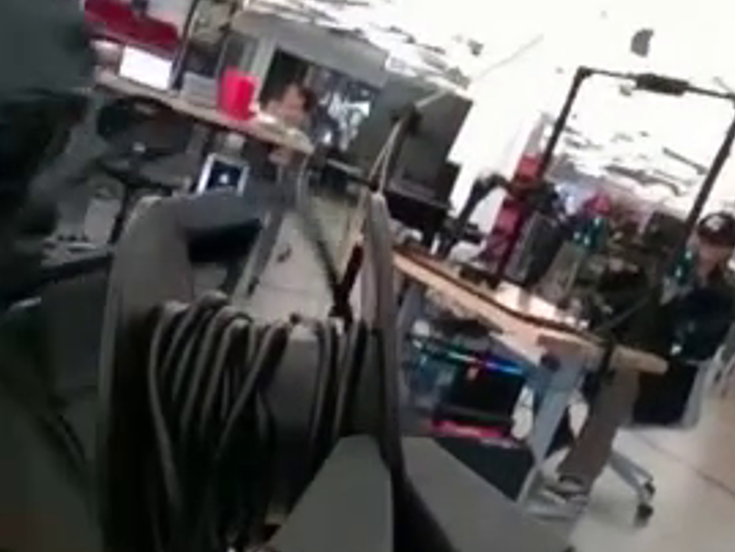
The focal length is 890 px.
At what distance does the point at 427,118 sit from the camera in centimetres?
397.2

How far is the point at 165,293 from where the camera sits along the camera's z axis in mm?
134

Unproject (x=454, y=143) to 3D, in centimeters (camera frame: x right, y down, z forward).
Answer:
(37.6, -58.2, 399.8)

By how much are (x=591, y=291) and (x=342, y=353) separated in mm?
3612

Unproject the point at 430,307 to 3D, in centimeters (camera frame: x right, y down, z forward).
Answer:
(25.5, 13.7, 376.0)

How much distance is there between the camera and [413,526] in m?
0.084

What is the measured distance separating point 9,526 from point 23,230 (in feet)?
0.255

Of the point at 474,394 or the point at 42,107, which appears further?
the point at 474,394

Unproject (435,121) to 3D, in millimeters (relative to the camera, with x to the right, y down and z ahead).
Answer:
(290, -676, 3977)

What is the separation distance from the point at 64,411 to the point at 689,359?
3.710 m

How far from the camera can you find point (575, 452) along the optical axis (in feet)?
11.516

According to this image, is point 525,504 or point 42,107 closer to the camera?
point 42,107

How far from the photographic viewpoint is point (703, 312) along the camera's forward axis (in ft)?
11.877

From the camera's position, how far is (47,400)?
0.675ft

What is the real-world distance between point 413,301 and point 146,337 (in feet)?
12.019

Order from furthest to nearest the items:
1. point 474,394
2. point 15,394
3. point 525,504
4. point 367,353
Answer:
1. point 525,504
2. point 474,394
3. point 15,394
4. point 367,353

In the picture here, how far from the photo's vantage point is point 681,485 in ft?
14.992

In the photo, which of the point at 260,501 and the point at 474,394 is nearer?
the point at 260,501

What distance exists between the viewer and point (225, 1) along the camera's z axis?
531.6 cm

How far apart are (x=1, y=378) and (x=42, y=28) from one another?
0.085m

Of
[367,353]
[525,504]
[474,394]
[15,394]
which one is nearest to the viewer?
[367,353]

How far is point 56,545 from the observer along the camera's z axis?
0.192 metres

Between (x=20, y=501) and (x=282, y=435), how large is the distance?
0.104 metres
